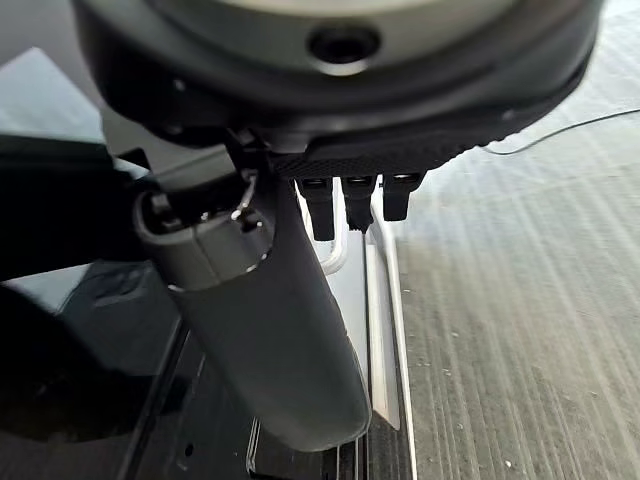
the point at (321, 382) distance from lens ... 9.0 centimetres
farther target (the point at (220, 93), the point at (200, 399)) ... The point at (200, 399)
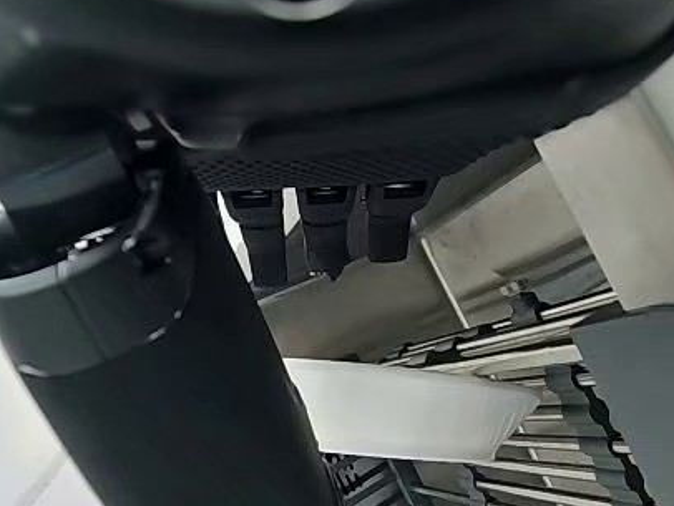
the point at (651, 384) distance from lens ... 12.0 centimetres
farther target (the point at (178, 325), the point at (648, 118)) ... The point at (648, 118)
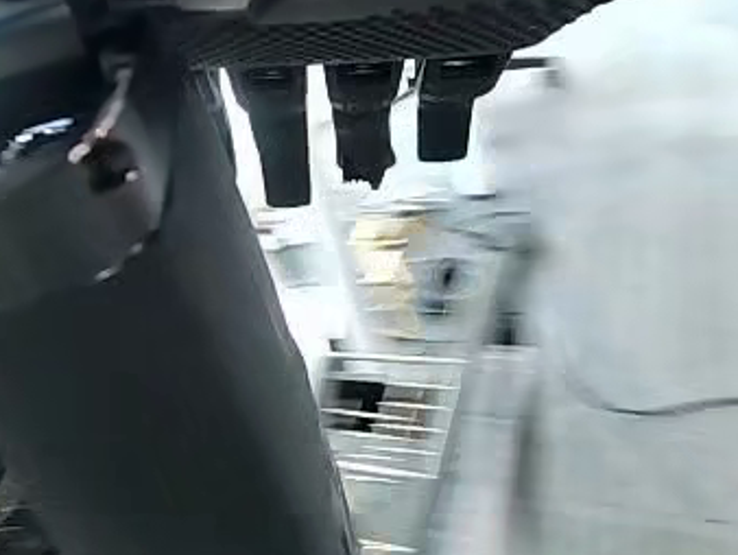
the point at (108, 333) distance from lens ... 6.2 centimetres
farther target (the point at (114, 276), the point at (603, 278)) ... The point at (603, 278)
